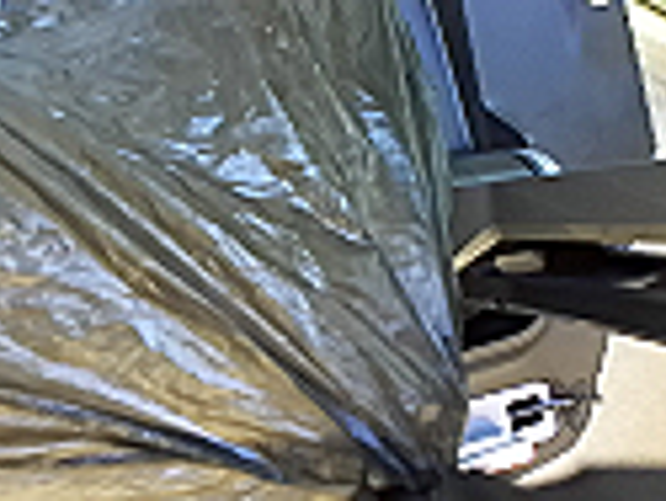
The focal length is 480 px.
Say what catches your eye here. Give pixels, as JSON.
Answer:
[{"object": "trash bag", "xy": [173, 226]}]

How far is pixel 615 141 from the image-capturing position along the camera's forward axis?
22.35 inches

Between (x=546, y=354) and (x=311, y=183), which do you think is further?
(x=546, y=354)

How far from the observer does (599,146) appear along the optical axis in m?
0.559

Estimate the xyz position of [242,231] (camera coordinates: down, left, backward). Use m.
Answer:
(-0.005, 0.025, -0.132)

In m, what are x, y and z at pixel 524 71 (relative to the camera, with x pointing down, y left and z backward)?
(-0.194, -0.207, -0.533)

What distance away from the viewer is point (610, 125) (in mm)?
566

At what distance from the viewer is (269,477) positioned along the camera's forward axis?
120 millimetres

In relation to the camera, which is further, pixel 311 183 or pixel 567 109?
pixel 567 109

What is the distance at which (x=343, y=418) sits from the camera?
12.4 cm

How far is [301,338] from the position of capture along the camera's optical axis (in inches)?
4.93

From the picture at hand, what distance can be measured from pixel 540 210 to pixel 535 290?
0.153ft

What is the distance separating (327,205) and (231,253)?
0.031 metres

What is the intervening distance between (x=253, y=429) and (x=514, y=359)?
1.367 ft

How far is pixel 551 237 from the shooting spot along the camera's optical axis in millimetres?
264

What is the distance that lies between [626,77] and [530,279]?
431 millimetres

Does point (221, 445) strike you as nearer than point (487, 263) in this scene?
Yes

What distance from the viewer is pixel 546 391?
0.498m
